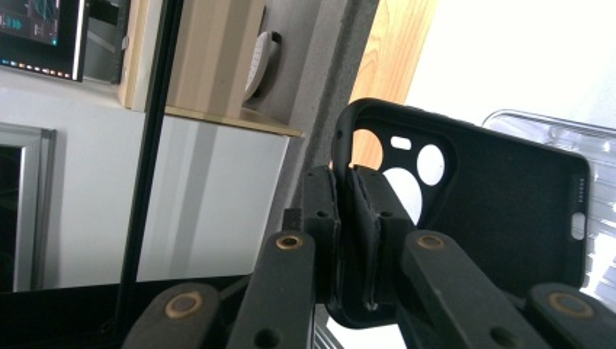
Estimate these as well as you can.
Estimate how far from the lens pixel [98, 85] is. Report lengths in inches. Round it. Roughly 55 inches from the viewpoint.
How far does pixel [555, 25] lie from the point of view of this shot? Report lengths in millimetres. Its depth is about 200 millimetres.
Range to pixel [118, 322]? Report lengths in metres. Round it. Maybe 0.98 metres.
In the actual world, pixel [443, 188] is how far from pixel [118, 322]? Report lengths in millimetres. ~1154 millimetres
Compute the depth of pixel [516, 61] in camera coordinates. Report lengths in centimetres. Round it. Looks like 22 centimetres.
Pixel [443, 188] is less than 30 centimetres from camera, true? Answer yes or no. Yes.
